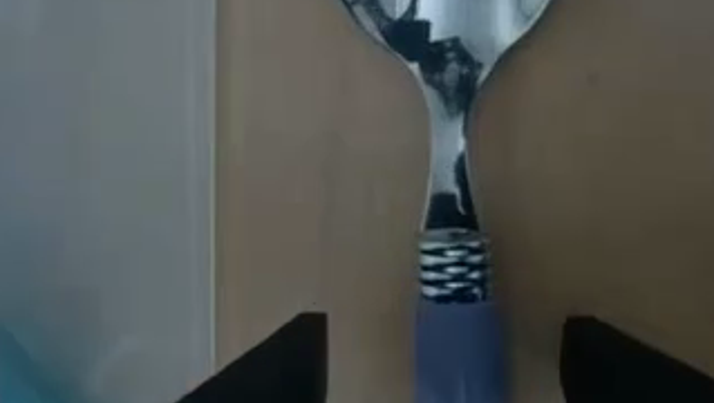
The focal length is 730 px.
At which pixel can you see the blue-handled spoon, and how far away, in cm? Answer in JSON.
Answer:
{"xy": [451, 88], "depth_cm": 10.1}

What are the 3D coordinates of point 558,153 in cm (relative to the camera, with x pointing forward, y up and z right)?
(10.1, 0.7, 2.8)

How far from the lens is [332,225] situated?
0.361 feet

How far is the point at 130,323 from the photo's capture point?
0.122 metres

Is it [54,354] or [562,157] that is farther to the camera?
[54,354]

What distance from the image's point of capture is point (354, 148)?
10.8 centimetres

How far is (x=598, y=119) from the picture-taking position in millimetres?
99

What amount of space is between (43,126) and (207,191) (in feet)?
0.099

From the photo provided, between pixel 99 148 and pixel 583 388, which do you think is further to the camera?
pixel 99 148

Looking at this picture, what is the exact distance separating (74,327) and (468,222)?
0.230ft

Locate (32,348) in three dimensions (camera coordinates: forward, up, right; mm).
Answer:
(128, -26, -56)

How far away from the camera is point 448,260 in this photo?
10.3cm

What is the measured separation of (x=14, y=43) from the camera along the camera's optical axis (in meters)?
0.120

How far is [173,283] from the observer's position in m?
0.119

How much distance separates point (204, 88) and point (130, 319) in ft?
0.133

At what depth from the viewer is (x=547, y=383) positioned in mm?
106

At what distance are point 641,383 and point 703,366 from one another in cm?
2.8
